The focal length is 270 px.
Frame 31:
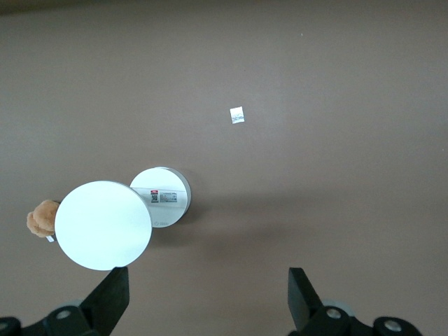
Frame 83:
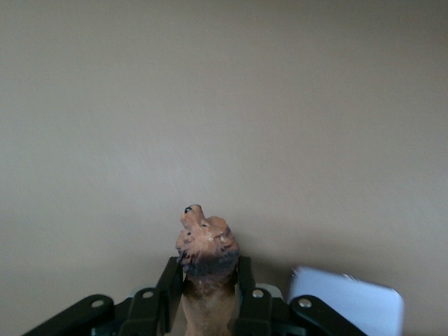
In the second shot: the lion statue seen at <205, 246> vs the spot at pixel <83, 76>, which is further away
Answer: the spot at pixel <83, 76>
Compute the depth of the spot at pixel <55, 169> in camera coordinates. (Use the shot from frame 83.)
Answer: approx. 21.3 centimeters
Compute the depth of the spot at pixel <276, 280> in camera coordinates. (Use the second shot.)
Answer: approx. 20.2 centimeters
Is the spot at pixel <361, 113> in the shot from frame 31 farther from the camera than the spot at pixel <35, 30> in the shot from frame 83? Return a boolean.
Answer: true
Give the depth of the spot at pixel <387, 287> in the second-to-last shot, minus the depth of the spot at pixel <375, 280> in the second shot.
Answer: 34.1 centimeters
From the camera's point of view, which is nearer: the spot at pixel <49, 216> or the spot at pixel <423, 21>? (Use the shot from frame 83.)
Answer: the spot at pixel <49, 216>
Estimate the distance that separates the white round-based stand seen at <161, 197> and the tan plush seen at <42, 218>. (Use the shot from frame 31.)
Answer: approx. 24.3 centimeters
